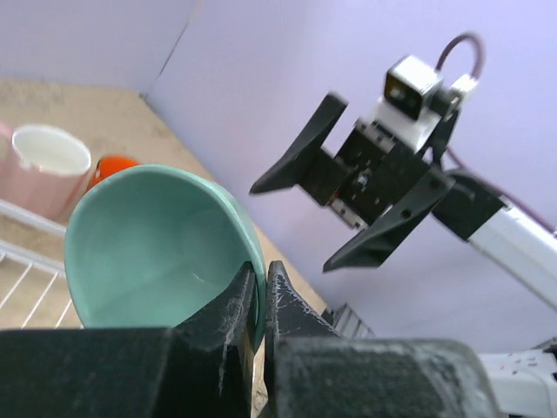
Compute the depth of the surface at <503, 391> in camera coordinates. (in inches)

14

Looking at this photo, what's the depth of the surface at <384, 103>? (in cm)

32

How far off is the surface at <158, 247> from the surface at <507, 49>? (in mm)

647

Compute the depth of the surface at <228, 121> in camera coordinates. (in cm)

81

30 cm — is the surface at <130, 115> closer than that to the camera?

No

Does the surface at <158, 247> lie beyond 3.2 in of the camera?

Yes

